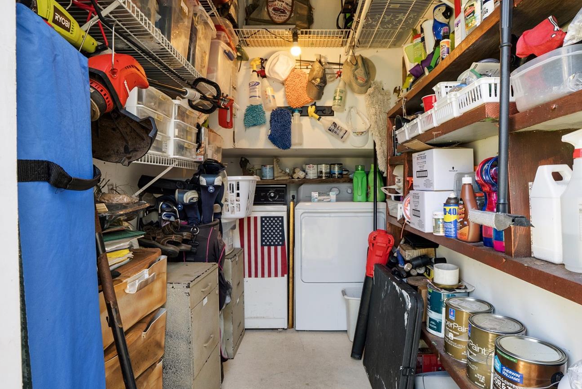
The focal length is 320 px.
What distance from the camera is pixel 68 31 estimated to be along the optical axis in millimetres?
1119

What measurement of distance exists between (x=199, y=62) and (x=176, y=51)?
438 mm

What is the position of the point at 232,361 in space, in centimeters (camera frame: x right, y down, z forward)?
(-45, 131, 248)

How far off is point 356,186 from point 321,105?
0.88 meters

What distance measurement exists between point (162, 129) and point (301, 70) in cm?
180

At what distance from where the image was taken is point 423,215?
67.3 inches

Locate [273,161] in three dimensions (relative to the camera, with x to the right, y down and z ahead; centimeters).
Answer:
(-18, -37, 360)

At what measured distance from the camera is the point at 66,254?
872mm

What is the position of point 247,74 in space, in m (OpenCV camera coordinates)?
(-0.42, -1.17, 3.18)

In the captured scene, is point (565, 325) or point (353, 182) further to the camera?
point (353, 182)

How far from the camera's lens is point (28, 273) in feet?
2.43

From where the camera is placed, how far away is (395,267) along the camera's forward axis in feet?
7.23

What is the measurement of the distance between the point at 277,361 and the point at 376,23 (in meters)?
2.76

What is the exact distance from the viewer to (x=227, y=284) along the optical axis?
237 centimetres

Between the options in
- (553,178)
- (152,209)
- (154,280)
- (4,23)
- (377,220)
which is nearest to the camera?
(4,23)

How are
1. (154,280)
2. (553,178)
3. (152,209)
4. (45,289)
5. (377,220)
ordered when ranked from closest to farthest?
(45,289) → (553,178) → (154,280) → (152,209) → (377,220)

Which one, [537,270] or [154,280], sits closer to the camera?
[537,270]

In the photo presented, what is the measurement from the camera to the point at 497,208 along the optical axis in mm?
990

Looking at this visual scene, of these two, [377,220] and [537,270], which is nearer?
[537,270]

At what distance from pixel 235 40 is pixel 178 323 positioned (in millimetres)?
2448

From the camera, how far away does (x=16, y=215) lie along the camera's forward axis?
0.67 m

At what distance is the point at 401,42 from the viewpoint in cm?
291

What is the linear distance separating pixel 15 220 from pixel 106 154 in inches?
26.9
